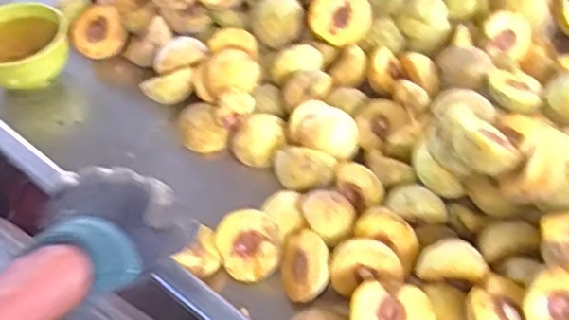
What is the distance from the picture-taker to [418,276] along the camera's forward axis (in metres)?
0.57

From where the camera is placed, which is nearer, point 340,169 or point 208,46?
point 340,169

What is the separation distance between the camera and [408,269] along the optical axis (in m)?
0.58

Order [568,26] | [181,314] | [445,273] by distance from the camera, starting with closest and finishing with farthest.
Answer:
[445,273], [568,26], [181,314]

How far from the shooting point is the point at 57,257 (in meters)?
0.44

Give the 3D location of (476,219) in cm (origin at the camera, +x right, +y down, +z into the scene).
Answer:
(17.3, 5.3, 59.5)

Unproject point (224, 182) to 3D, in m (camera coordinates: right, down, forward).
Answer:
(-0.062, 0.023, 0.694)

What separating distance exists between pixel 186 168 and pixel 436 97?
0.27 meters

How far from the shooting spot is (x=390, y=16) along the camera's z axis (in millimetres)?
750

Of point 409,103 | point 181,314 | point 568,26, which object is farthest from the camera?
point 181,314

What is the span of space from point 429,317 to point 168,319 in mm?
603

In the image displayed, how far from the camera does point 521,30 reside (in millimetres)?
744

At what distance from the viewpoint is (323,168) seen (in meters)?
0.63

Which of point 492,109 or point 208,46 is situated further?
point 208,46

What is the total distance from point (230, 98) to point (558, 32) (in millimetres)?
418

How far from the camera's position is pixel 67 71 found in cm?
79.5

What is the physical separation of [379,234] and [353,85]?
8.00 inches

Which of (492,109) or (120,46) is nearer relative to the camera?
(492,109)

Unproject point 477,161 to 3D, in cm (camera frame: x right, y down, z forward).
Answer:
(15.4, 0.1, 52.6)

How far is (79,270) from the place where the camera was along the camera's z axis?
43.8 centimetres

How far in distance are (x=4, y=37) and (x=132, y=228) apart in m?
0.40

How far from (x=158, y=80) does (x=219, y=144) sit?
0.10 metres

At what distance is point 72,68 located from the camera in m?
0.80
